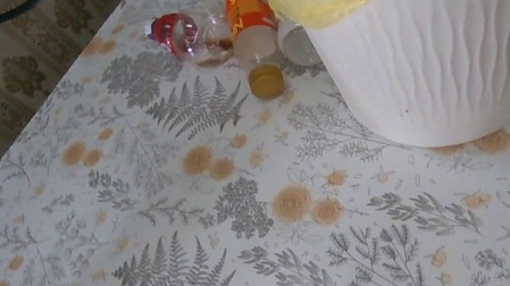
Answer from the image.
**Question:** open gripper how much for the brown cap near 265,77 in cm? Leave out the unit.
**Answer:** 3.9

